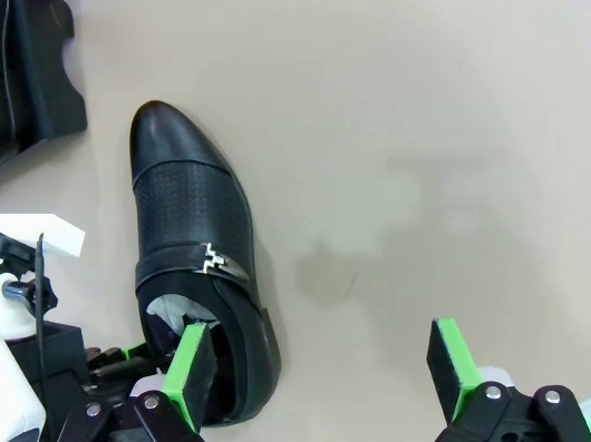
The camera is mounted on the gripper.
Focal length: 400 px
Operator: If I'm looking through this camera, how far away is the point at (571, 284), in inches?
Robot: 11.6 in
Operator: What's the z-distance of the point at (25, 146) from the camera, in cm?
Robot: 31.7 cm
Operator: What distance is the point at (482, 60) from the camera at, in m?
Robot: 0.303 m
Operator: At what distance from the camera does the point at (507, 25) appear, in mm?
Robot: 296 mm
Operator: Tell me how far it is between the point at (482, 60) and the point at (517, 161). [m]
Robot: 0.093 m
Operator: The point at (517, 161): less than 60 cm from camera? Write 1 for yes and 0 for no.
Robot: 1
